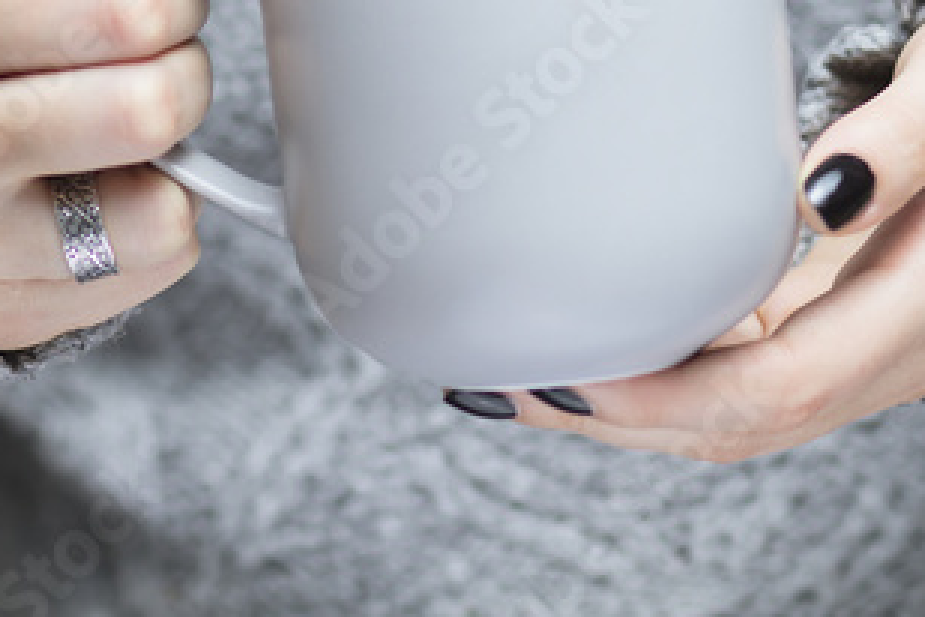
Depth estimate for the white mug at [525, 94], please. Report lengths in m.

Looks like 0.390 meters.

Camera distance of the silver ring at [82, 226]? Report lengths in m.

About 0.430 meters from the camera.

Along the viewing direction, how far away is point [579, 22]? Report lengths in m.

The camera is 0.388 meters from point [579, 22].

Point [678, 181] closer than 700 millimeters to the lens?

yes

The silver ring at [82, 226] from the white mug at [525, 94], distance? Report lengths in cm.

They're about 9.7 centimeters apart.

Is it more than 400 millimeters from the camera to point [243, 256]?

yes

